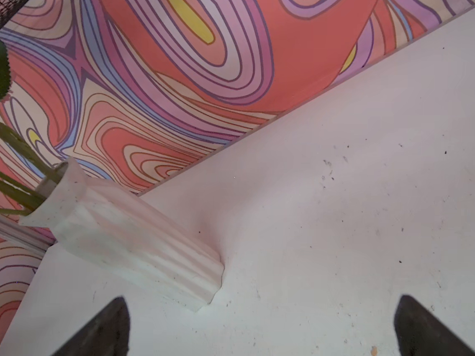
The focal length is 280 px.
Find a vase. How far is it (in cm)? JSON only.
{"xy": [132, 244], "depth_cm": 29.9}
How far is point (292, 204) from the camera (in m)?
0.409
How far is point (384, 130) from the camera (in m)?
0.398
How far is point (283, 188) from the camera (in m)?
0.437
